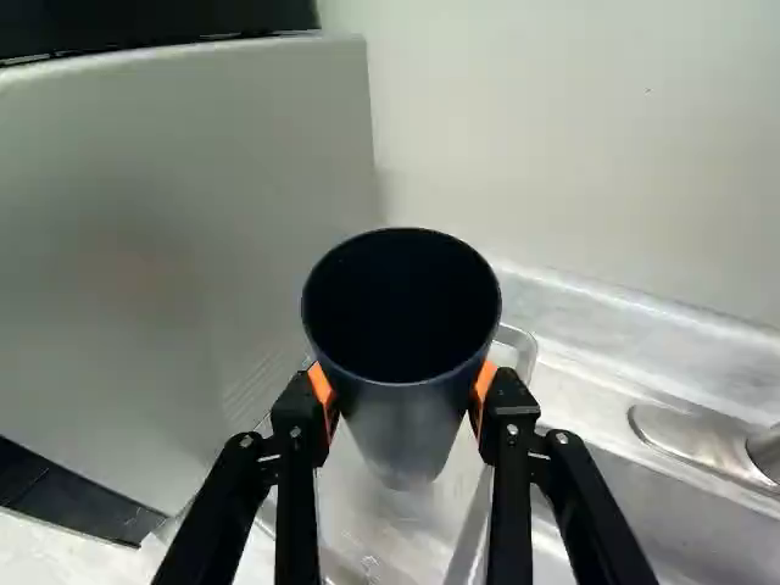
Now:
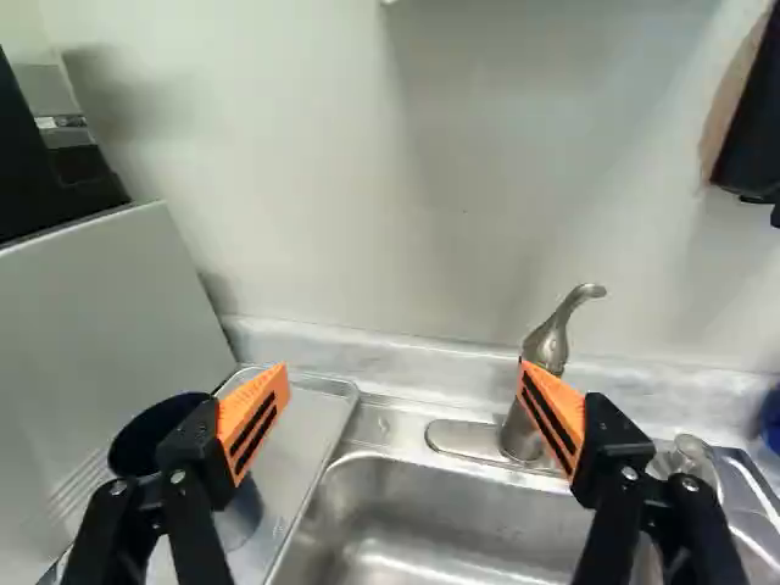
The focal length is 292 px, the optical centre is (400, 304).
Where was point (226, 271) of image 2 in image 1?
[390, 165]
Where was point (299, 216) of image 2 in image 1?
[534, 83]
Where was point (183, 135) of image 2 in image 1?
out of view
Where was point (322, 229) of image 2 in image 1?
[564, 109]
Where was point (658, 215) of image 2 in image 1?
out of view
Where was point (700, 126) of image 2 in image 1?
out of view
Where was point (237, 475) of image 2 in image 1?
on the gripper
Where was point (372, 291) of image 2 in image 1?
[598, 217]
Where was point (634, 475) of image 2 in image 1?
on the gripper
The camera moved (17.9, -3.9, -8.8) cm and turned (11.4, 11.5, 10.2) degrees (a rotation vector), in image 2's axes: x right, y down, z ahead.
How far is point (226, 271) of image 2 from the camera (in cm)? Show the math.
Same point in image 1: (390, 165)
Lens distortion: small
Without the rotation = (390, 165) rotated by (-11.4, -11.5, -10.2) degrees = (314, 236)
Disparity in x = 314 - 226 = 88 px
Pixels from centre = 314 - 400 = -86 px
Depth = (focal length · move right - pixels from centre · move ahead) / disparity = (292 · 17.9 - (-86) · (-8.8)) / 88 = (5226.8 - 756.8) / 88 = 4470 / 88 = 50.8 cm
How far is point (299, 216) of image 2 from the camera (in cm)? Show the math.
Same point in image 1: (534, 83)
Lens distortion: small
Without the rotation = (534, 83) rotated by (-11.4, -11.5, -10.2) degrees = (428, 160)
Disparity in x = 428 - 299 = 129 px
Pixels from centre = 428 - 400 = 28 px
Depth = (focal length · move right - pixels from centre · move ahead) / disparity = (292 · 17.9 - 28 · (-8.8)) / 129 = (5226.8 - (-246.4)) / 129 = 5473.2 / 129 = 42.4 cm
